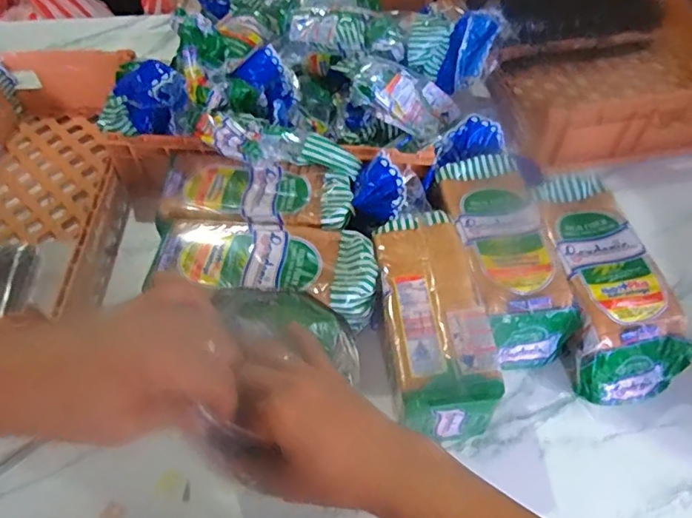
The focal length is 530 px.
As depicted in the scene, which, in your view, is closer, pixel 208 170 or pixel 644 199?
pixel 208 170

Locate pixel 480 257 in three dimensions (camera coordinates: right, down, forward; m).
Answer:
(0.168, -0.001, 0.661)

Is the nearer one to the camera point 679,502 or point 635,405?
point 679,502

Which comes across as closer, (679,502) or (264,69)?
(679,502)

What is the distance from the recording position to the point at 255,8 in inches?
40.78

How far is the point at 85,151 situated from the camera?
37.85 inches

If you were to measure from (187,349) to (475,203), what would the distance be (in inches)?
20.74

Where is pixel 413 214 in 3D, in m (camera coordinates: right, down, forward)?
(0.089, -0.058, 0.691)

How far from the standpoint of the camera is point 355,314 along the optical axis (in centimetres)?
62.4

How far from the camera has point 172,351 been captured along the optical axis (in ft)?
0.899

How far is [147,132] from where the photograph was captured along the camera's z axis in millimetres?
810

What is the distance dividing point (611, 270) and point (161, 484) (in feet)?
1.911

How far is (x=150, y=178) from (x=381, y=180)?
41.5cm

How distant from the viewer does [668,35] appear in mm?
1062

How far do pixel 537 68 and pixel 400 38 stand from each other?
0.386m

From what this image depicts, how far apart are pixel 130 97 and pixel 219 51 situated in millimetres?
178

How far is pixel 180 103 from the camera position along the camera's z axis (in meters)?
0.751

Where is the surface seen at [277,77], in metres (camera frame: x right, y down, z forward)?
(-0.115, -0.304, 0.883)

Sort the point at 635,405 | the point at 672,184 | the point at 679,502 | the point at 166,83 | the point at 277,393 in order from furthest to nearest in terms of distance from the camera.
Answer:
the point at 672,184 > the point at 166,83 > the point at 635,405 > the point at 679,502 > the point at 277,393

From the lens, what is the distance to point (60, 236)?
83.4 cm

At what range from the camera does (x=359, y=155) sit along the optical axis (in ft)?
2.526

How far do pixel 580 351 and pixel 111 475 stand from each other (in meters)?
0.556

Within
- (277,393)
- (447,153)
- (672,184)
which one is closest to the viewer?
(277,393)
